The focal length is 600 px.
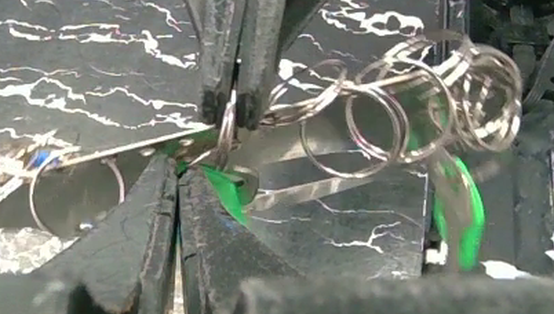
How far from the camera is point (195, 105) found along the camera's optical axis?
39.7cm

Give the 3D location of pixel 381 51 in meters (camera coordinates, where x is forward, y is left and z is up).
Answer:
(0.433, -0.072, 0.075)

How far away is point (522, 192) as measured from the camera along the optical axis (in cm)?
38.1

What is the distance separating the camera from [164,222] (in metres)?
0.102

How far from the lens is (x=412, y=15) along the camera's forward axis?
0.455m

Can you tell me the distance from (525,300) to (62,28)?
1.457 feet

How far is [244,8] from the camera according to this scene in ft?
0.394

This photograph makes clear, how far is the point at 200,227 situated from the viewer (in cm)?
9.8

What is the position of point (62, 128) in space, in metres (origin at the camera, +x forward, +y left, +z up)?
(0.381, 0.143, 0.018)

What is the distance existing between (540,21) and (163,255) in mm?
424

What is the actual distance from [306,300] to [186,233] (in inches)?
2.79

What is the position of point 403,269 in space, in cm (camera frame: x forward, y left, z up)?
(34.6, -6.7, -6.0)

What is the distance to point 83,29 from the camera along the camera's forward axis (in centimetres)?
43.1

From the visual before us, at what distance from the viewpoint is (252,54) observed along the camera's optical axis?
11.9 centimetres

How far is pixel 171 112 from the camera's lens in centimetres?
39.3
